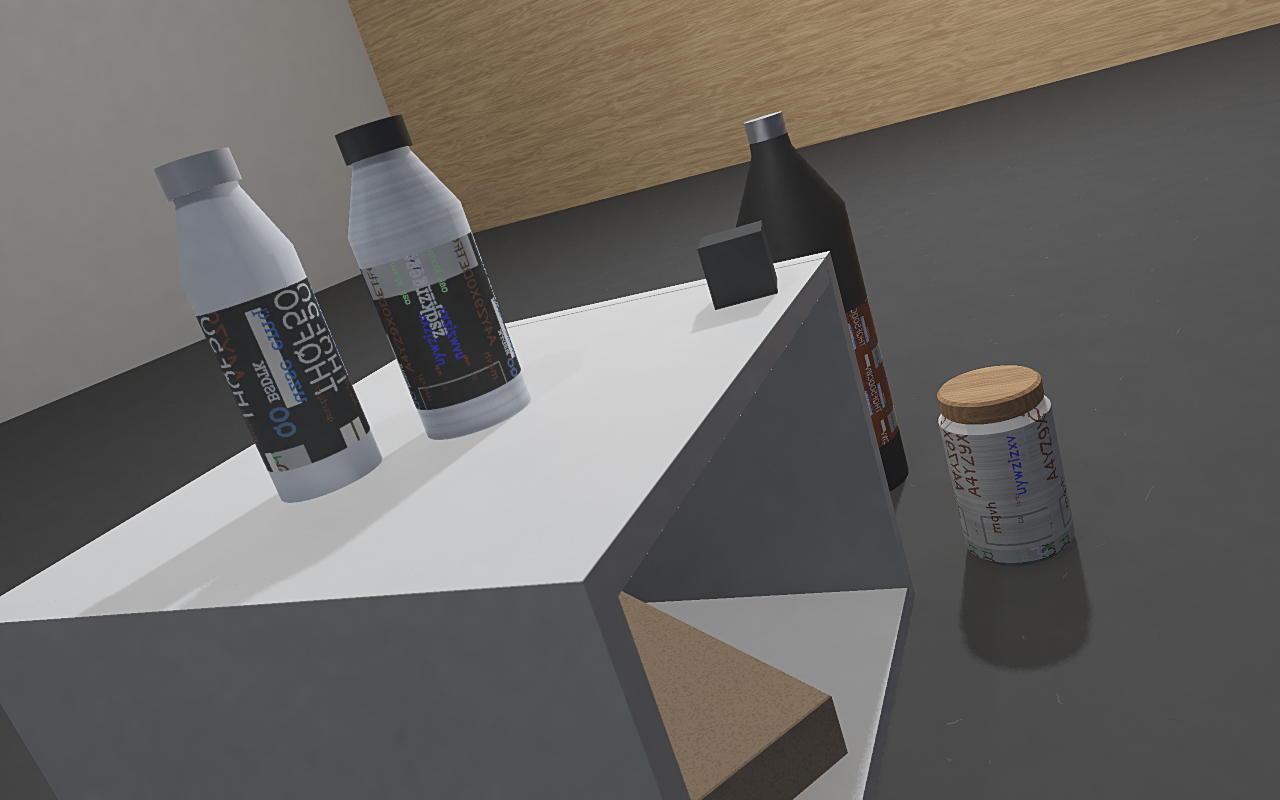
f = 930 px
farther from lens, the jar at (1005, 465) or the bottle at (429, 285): jar
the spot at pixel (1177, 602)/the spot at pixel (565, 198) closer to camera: spot at pixel (1177, 602)
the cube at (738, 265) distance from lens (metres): 0.49
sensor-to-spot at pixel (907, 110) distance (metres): 3.45
